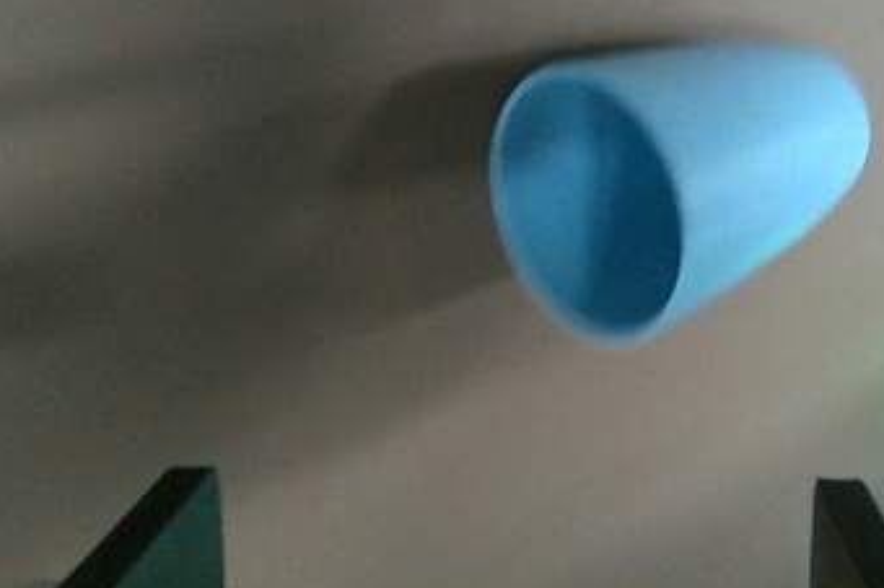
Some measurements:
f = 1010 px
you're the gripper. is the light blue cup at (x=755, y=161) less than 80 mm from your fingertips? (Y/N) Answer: N.
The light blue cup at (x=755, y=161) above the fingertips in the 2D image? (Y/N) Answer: Y.
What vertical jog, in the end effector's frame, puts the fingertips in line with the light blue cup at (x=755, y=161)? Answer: 51 mm up.
